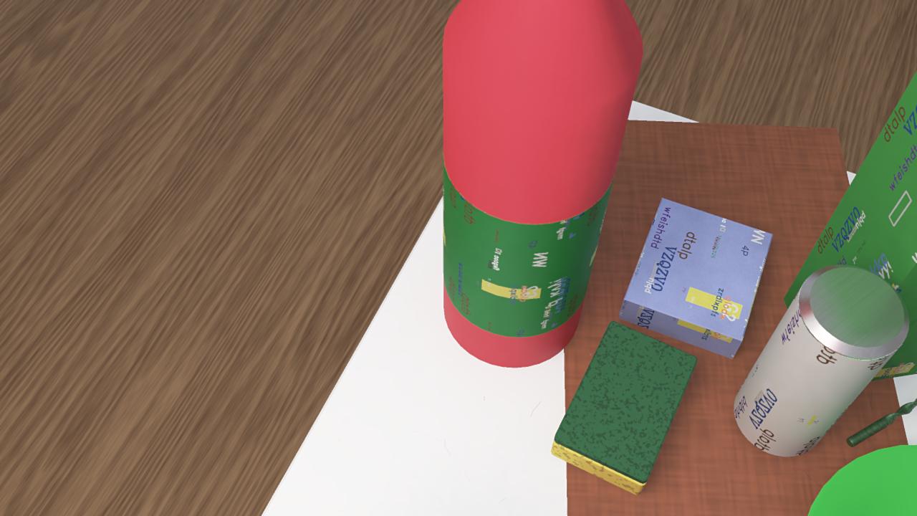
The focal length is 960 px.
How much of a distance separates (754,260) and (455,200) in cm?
23.0

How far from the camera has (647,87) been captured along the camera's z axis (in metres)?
1.772

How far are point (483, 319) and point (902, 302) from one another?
22.0 centimetres

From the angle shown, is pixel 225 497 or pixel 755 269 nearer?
pixel 755 269

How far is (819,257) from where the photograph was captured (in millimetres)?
566

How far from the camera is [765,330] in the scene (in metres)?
0.610

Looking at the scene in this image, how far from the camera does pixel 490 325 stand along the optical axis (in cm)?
55.5

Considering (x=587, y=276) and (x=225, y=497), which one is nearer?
(x=587, y=276)

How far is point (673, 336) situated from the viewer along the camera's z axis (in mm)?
604

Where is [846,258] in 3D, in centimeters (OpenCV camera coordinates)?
(21.6, 0.0, 53.4)

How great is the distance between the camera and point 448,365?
1.950 feet

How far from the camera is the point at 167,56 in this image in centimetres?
179.9

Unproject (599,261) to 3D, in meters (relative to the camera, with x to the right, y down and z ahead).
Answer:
(0.094, 0.002, 0.637)

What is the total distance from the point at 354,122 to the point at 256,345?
46.7cm

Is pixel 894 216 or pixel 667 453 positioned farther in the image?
pixel 667 453

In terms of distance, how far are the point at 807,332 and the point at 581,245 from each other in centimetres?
11.8

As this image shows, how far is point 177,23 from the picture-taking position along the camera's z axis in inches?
72.70
